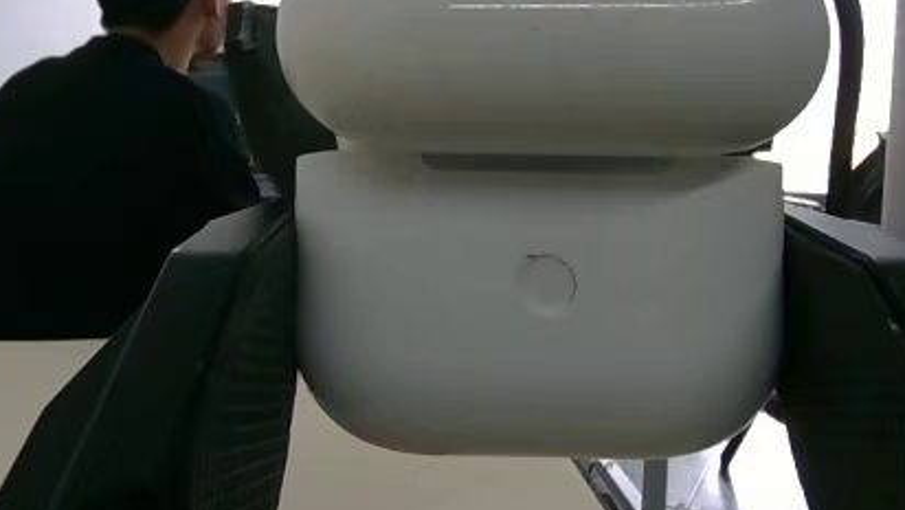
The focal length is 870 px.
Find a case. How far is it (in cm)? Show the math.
Position in the image: (541, 284)
Edge pixels: (298, 186), (781, 196)
Span in pixels = √((781 − 298)² + (196 − 186)²) = 483 px
Actual span ≈ 4.9 cm
Depth = focal length × actual span / span in pixels = 870 × 4.9 / 483 = 8.8 cm
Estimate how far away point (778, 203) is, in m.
0.089
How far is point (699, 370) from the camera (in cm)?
8.5
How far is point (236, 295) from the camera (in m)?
0.073
